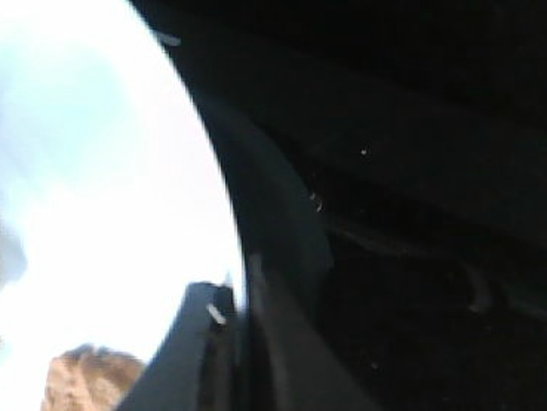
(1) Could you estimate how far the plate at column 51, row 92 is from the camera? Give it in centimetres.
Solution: approximately 13.2 centimetres
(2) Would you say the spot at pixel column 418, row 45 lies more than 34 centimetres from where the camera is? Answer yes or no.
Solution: no
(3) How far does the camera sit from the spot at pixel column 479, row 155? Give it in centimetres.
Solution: approximately 18.0 centimetres
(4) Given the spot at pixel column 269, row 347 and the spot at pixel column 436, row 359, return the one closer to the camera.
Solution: the spot at pixel column 269, row 347
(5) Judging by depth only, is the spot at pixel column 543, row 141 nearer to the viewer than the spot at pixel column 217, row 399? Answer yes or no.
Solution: no
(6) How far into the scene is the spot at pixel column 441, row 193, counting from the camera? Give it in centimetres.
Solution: approximately 18.0 centimetres
